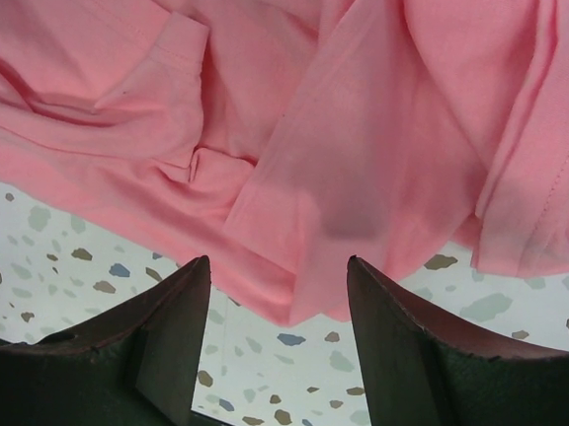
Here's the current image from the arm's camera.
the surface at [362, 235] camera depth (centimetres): 18.5
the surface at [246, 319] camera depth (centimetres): 27.0
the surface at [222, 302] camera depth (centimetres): 26.9
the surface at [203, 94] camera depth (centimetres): 20.1
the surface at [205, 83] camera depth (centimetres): 19.8
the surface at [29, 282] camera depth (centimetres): 32.2
